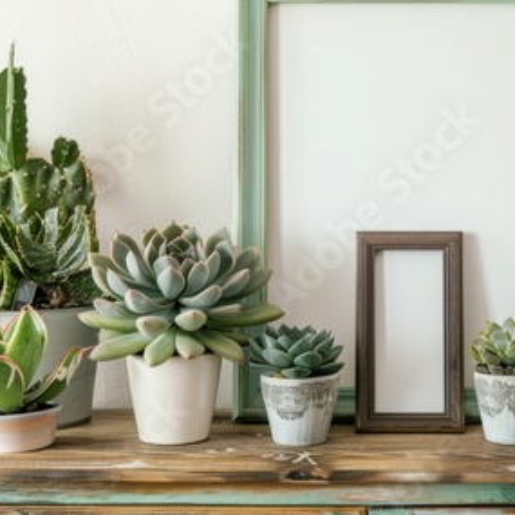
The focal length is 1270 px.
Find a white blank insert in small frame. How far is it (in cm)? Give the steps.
Position in the image: (409, 331)
Edge pixels: (409, 250), (409, 411)
Span in the image = 411 - 250 = 161 px
Actual span: about 15.5 cm
Distance from the camera = focal length * actual span / span in the image = 1270 * 15.5 / 161 = 122.3 cm
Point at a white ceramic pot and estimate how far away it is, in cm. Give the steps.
Position in the image: (55, 353)
Edge pixels: (46, 309), (89, 420)
Span in the image = sqrt((89 - 46)^2 + (420 - 309)^2) = 119 px
Actual span: about 11.1 cm
Distance from the camera = focal length * actual span / span in the image = 1270 * 11.1 / 119 = 118.5 cm
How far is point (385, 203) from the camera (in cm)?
125.7
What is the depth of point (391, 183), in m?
1.258
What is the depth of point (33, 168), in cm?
121.1
